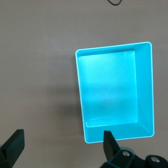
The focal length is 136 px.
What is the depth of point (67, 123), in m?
0.56
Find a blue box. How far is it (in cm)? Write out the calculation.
Pixel: (145, 88)
Edges: (80, 97), (153, 88)
Size in pixels = √((153 − 80)² + (97 − 88)²) = 74 px
True size ≈ 26.1 cm
Depth = focal length × true size / size in pixels = 136 × 26.1 / 74 = 48.0 cm
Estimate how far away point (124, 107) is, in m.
0.55
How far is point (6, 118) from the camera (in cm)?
56.3
